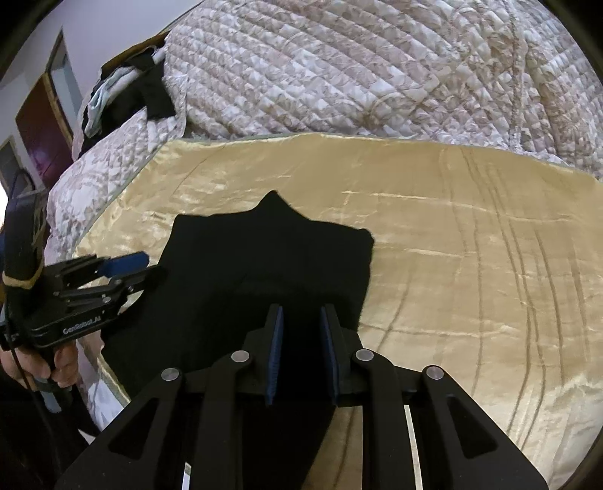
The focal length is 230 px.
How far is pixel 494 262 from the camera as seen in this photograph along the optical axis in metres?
0.141

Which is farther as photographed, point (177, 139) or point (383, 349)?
point (177, 139)

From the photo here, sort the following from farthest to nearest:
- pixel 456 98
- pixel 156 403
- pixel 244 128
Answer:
1. pixel 244 128
2. pixel 456 98
3. pixel 156 403

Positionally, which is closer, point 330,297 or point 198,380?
point 198,380

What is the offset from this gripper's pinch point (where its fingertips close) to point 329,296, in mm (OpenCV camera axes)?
(17, -9, 15)

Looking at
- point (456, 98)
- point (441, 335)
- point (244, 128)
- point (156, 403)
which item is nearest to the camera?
point (156, 403)

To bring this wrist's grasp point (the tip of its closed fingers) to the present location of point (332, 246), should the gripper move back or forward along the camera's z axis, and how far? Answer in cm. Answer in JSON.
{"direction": "forward", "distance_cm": 4.0}

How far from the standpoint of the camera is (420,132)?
0.339 metres

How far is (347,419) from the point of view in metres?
0.102

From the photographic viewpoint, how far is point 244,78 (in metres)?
0.389

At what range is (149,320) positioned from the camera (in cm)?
14.7

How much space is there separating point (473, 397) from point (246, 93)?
1.887 feet

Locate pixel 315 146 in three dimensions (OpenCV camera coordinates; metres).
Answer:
(0.025, -0.172, 0.347)

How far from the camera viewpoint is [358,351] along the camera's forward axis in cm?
7.7

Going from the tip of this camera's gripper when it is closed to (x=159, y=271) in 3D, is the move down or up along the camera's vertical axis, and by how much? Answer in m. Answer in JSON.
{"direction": "up", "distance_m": 0.020}

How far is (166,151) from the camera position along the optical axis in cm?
45.2

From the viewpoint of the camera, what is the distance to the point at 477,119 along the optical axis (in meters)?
0.273

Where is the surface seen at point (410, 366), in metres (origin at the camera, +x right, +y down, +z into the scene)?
(0.065, 0.067, 0.113)

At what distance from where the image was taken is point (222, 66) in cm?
37.9

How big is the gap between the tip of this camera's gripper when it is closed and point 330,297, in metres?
0.025

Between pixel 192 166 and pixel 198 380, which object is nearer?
pixel 198 380

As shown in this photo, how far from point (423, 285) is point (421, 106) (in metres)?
0.335

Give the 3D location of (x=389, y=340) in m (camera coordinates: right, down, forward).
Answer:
(0.055, 0.054, 0.130)

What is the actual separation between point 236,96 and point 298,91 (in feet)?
0.492

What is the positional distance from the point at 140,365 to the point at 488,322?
24.6 centimetres

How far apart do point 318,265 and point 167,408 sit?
0.129 metres

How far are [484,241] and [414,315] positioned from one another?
0.104 metres
